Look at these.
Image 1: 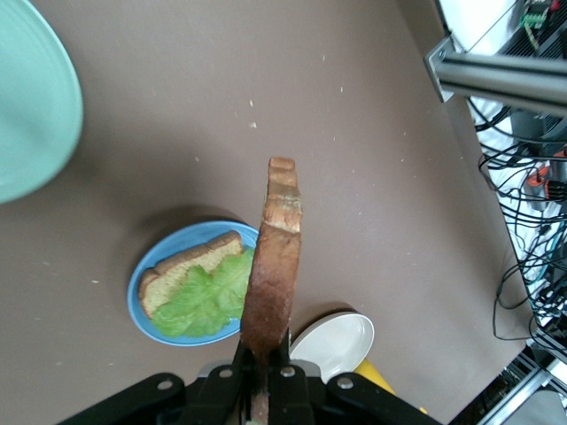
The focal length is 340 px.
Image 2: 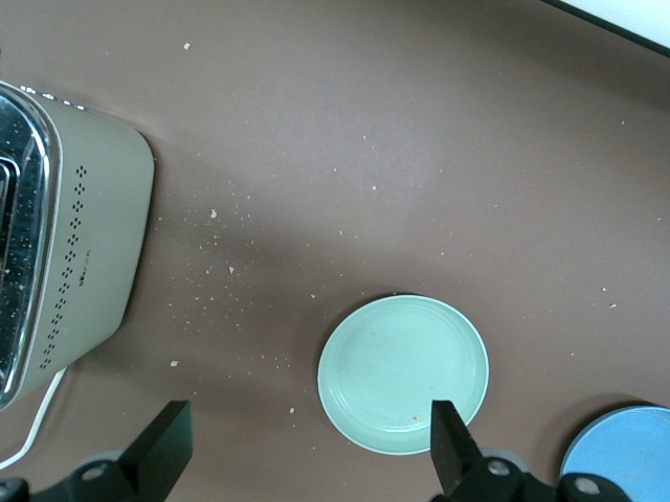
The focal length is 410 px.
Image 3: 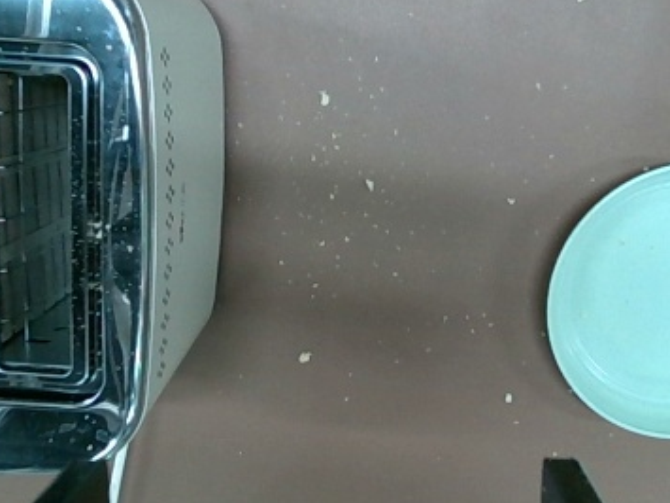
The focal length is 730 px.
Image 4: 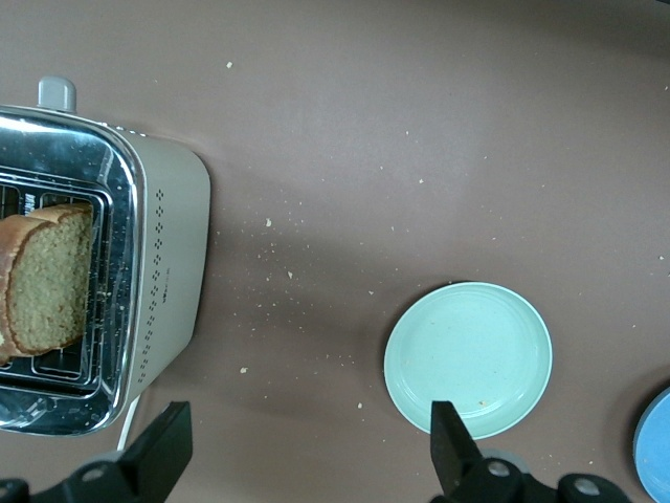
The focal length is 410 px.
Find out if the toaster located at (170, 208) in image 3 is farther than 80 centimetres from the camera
nope
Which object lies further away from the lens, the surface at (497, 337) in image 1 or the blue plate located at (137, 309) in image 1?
the surface at (497, 337) in image 1
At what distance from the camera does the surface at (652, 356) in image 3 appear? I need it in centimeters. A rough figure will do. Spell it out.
fifty-two centimetres
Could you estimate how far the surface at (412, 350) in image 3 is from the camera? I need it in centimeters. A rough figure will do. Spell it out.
fifty-three centimetres
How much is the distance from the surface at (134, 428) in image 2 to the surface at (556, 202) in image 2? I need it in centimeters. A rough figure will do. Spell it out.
fifty-seven centimetres
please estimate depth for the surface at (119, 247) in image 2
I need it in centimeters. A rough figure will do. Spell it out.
thirty-nine centimetres
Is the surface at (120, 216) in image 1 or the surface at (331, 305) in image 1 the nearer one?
the surface at (120, 216) in image 1
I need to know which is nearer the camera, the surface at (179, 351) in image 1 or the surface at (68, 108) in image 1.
the surface at (68, 108) in image 1
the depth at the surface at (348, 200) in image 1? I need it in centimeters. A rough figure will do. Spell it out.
fifty-three centimetres
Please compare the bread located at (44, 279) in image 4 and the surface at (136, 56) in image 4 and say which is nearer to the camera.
the bread located at (44, 279) in image 4
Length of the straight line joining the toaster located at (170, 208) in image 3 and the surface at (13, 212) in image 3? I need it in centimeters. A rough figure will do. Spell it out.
seven centimetres
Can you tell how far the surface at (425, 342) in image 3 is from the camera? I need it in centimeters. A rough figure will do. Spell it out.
fifty-three centimetres
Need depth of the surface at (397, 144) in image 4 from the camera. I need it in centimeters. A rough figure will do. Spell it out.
forty-six centimetres
